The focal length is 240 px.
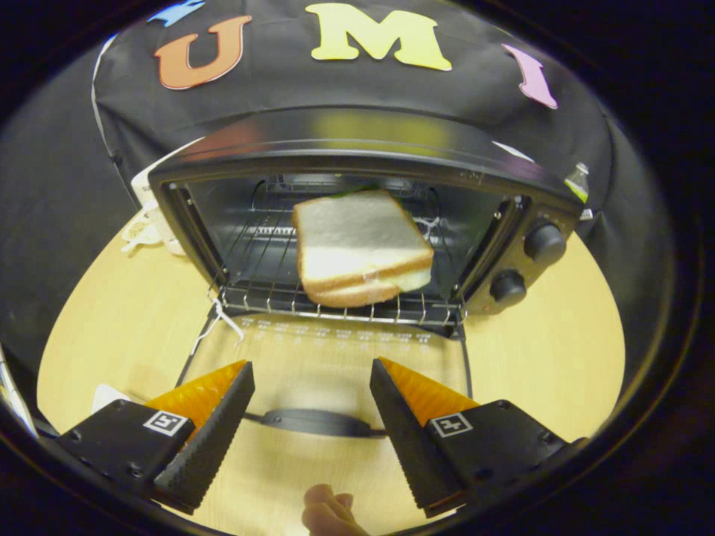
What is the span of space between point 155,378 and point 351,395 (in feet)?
0.719

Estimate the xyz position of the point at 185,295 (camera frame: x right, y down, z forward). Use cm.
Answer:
(-22.5, 4.1, 26.3)

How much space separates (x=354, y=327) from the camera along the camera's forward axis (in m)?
0.251

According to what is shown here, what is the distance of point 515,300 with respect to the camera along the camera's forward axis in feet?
0.617

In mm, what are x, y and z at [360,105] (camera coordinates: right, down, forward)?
(29, -421, 435)

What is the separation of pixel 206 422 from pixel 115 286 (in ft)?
1.270

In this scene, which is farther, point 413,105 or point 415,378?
point 413,105

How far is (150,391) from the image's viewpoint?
0.159 meters

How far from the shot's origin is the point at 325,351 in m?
0.229

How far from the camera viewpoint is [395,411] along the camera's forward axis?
96 millimetres

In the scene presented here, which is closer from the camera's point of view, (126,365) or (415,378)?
(415,378)

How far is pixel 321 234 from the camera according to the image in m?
0.201

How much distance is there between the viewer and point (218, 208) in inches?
7.69

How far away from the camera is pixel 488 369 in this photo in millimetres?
219

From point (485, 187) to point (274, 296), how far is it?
0.668 ft

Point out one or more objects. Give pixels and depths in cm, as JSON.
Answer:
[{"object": "sandwich", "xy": [362, 249], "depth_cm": 18.7}]

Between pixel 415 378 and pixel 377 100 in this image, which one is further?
pixel 377 100

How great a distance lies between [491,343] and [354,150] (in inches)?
10.43
